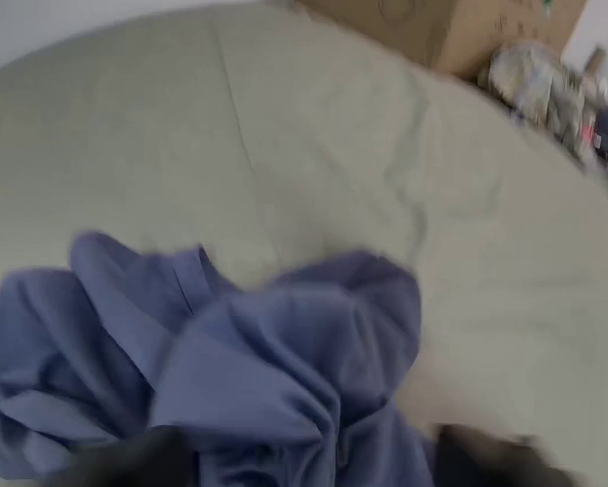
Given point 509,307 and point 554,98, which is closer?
point 509,307

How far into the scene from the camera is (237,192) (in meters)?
0.28

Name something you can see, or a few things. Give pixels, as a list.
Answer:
- shirt (268, 362)

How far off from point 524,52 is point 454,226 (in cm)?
51.2

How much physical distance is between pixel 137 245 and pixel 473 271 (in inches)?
10.81

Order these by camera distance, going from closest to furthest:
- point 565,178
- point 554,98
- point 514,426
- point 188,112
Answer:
point 514,426 → point 188,112 → point 565,178 → point 554,98

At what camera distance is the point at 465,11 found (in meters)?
0.46

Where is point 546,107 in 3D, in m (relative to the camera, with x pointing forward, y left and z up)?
(0.490, -0.460, 0.278)

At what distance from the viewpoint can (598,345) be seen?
23.0 cm

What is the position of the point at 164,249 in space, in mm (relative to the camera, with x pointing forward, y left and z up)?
(230, 103, -3)

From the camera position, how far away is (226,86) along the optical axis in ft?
1.29

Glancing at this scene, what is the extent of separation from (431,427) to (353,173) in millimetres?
230

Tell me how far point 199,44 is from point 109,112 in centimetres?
25.0

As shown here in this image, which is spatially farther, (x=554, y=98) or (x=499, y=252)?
(x=554, y=98)

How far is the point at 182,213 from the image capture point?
0.25 m

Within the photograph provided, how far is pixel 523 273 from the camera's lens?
10.58 inches

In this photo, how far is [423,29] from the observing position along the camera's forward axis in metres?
0.54

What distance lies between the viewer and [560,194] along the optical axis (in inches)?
14.79
